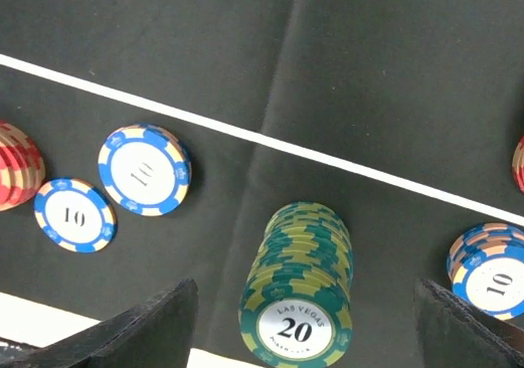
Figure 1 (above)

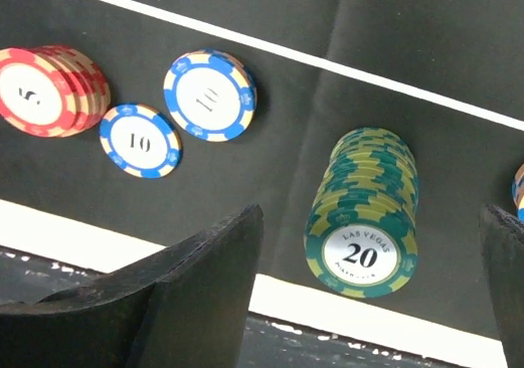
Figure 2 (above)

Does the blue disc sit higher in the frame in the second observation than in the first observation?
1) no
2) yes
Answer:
2)
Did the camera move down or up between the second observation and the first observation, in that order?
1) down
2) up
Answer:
2)
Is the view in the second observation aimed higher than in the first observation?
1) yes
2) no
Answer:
2)
